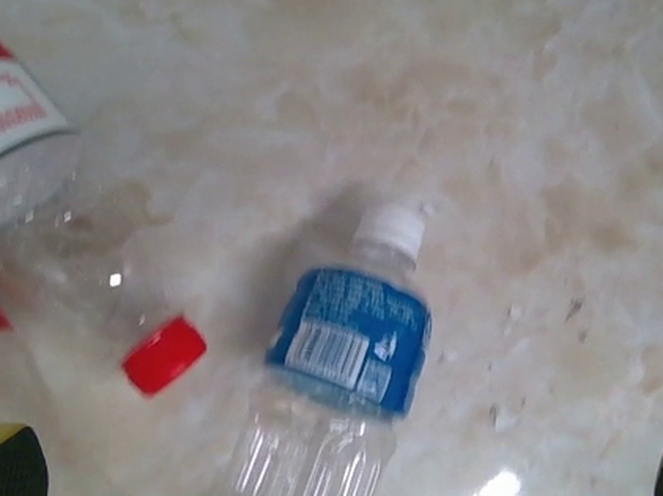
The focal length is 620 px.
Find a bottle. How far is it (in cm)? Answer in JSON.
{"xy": [347, 355], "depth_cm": 23.7}
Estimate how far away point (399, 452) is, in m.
0.30
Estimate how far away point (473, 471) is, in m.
0.30
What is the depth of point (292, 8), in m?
0.35
